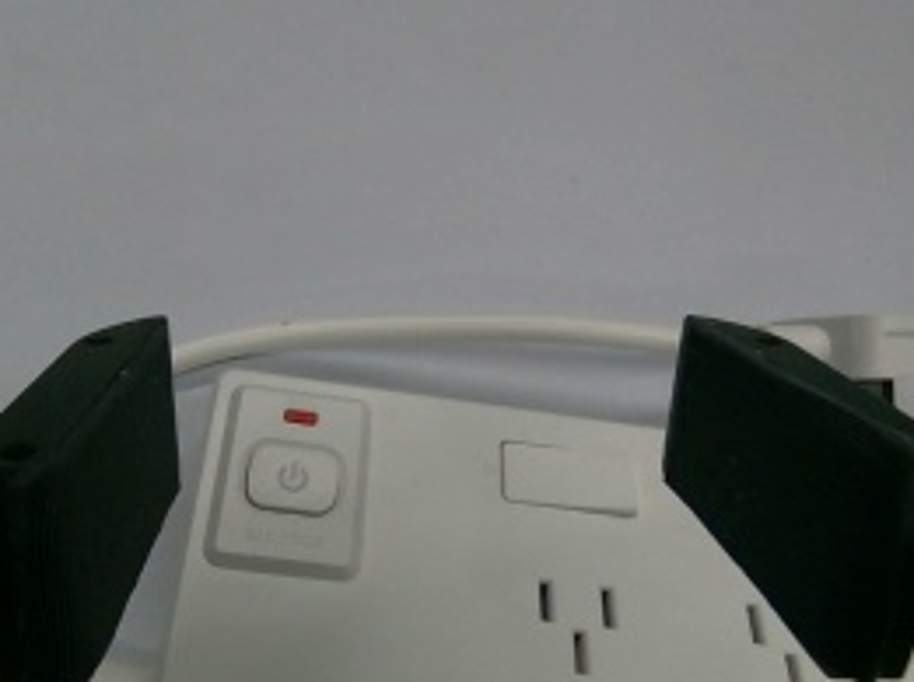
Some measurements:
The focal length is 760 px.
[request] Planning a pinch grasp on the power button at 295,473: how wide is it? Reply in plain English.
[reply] 0.7 in, roughly.
